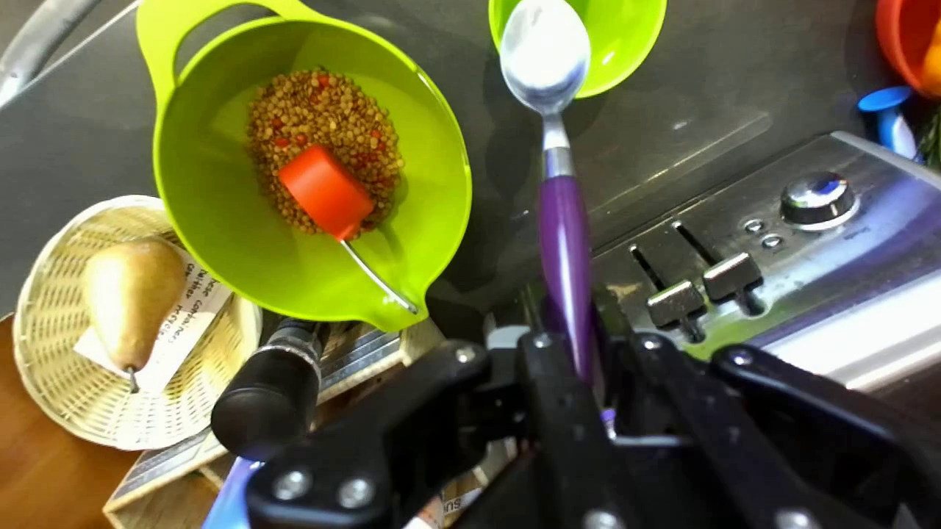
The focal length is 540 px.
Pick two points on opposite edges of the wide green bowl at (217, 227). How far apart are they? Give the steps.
True size ~ 18.3 cm
Edge pixels: (154, 166), (469, 166)
Size in pixels = 469 - 154 = 315 px
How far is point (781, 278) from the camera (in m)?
0.296
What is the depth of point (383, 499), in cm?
8.4
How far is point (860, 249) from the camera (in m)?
0.285
